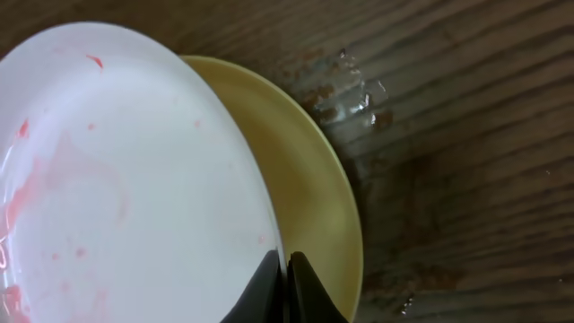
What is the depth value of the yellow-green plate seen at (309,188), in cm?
About 14.0 cm.
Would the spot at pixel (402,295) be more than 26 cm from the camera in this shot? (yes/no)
no
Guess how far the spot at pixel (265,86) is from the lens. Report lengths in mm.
143 mm, roughly.
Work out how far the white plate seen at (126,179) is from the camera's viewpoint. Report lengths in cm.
12.1 cm or so.
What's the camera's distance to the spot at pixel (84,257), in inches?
It's roughly 5.2 in from the lens.
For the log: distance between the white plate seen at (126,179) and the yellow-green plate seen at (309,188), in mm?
Straight line: 81 mm.
